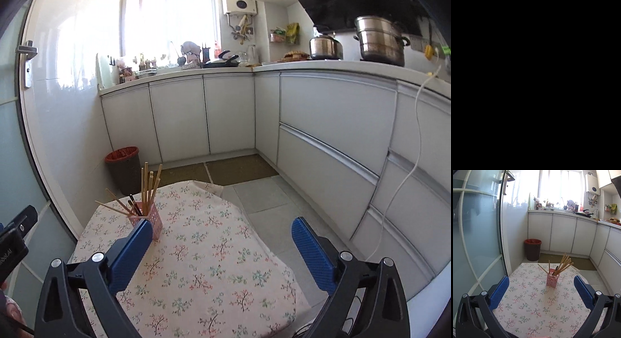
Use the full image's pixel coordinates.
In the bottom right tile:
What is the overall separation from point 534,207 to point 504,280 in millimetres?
1657

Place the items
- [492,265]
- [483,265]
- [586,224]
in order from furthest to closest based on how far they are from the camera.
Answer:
[586,224] → [492,265] → [483,265]

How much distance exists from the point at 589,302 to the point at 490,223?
45.5 centimetres

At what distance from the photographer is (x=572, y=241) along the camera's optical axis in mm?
1267

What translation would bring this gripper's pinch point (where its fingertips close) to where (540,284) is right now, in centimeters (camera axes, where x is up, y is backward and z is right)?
(-17.1, -38.8, 1.4)

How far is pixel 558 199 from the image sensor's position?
1510 millimetres

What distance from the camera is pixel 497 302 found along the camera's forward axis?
0.237 feet

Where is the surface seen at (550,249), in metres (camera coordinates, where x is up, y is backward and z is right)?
(0.072, -1.429, 0.237)

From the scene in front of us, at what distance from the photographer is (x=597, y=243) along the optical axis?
40.95 inches

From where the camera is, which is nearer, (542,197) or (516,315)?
(516,315)

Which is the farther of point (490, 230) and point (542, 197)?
point (542, 197)

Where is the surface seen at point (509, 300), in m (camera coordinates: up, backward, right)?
(-0.265, -0.386, -0.165)

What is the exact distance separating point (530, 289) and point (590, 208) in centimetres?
201.1

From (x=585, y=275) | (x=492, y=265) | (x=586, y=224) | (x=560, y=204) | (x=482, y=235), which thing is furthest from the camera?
(x=560, y=204)

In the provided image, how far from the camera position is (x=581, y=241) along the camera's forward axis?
1.23 m

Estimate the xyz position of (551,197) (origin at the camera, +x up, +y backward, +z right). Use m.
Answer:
(1.347, -1.523, 0.307)

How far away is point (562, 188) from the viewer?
135.1cm

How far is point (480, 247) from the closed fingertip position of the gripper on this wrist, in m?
0.32

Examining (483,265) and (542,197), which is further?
(542,197)

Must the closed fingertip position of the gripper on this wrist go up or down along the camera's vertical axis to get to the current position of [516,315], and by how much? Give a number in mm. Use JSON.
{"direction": "down", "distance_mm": 273}

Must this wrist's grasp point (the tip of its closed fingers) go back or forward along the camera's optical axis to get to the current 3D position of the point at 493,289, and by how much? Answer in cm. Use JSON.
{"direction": "back", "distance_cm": 5.3}

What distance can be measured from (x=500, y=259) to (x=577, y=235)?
1214mm

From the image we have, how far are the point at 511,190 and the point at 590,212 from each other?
5.406 ft

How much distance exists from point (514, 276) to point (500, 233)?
0.33 m

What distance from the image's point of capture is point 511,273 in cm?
65.5

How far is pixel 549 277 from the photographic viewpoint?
0.47m

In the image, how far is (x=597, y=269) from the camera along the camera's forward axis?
1008mm
